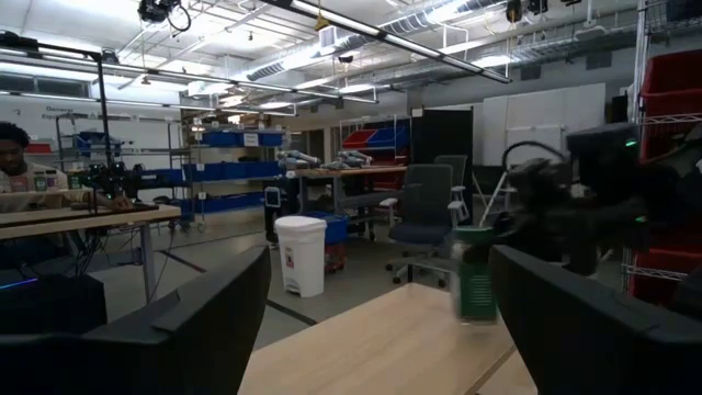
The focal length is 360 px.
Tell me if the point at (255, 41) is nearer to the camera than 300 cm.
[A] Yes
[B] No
B
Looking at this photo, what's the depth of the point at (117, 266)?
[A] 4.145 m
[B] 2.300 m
B
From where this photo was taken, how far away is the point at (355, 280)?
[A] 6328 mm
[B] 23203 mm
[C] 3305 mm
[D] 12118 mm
C
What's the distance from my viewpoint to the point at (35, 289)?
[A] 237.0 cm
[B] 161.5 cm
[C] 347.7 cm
B
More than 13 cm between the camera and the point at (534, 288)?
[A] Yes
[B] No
B
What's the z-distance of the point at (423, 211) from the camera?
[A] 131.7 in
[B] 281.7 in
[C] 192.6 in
A
